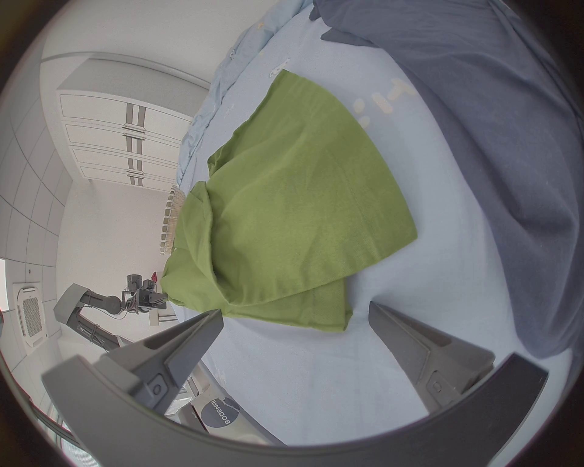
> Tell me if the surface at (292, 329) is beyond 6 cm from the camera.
yes
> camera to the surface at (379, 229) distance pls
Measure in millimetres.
78 mm
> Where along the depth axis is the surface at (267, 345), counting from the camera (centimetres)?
13.7 cm
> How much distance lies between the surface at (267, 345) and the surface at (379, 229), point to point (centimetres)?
14.7 cm
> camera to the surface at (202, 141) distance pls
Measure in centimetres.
59.1 cm
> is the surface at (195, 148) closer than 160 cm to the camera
yes
